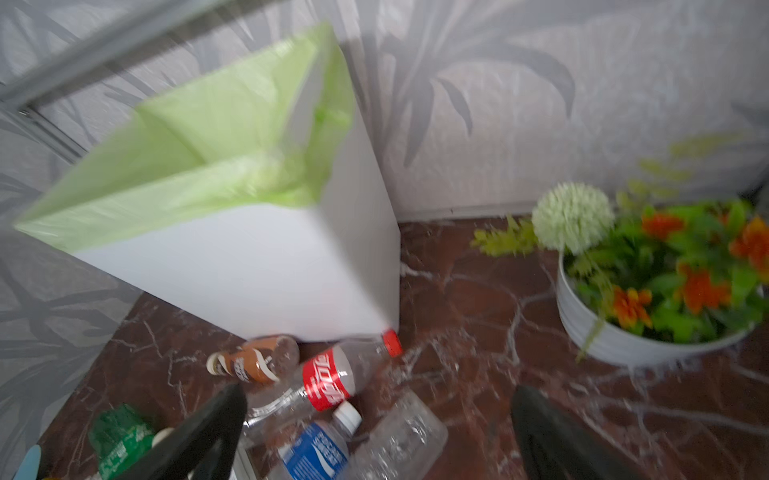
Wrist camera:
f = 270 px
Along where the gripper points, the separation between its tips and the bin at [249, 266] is 160 millimetres.
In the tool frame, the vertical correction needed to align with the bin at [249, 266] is 48 millimetres down.
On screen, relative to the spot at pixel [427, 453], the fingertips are higher.
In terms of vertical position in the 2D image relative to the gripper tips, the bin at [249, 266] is further up.
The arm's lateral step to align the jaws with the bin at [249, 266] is 115 millimetres left.
